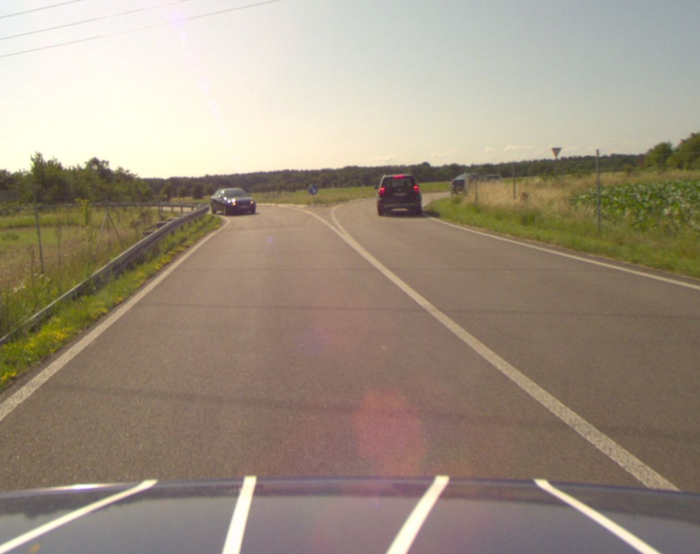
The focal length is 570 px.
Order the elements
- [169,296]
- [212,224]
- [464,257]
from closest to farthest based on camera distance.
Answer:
1. [169,296]
2. [464,257]
3. [212,224]

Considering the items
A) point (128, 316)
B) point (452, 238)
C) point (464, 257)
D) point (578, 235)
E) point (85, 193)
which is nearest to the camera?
point (128, 316)

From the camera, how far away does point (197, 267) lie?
38.8ft

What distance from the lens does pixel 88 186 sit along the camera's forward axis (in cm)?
6799

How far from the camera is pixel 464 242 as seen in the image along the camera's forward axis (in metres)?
15.1

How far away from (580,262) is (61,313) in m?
9.28

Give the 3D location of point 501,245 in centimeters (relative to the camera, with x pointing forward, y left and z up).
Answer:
(1434, -344, 82)

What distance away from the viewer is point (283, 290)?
30.3 ft

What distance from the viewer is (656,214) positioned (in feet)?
59.9

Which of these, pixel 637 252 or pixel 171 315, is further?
pixel 637 252

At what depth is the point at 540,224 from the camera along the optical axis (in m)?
16.6

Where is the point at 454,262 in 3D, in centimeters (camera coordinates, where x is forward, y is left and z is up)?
(1186, -194, 34)

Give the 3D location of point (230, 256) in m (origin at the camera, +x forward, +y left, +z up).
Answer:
(13.12, 2.87, 0.47)

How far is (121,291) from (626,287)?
760 centimetres

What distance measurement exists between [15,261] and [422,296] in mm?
18935

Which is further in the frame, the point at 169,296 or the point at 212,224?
the point at 212,224

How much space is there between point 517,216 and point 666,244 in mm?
4822

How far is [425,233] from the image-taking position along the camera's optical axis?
58.3ft

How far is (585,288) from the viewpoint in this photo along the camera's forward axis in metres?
9.14

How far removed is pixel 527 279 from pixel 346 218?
14.9m

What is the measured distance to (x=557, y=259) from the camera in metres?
12.0

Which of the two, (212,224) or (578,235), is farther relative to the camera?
(212,224)

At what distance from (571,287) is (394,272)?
2.84 meters
